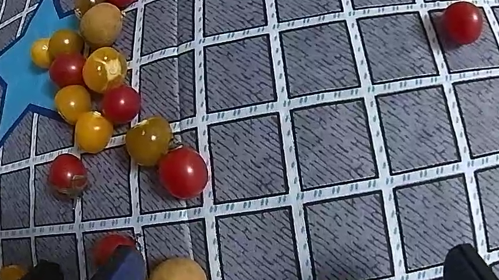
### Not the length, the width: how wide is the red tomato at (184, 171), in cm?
2.2 centimetres.

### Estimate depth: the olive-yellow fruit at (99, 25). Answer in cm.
17.0 centimetres.

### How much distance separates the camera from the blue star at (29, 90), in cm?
19.0 centimetres.

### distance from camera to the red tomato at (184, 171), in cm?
14.6 centimetres.

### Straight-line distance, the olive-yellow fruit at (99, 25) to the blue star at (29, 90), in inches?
3.1 inches.

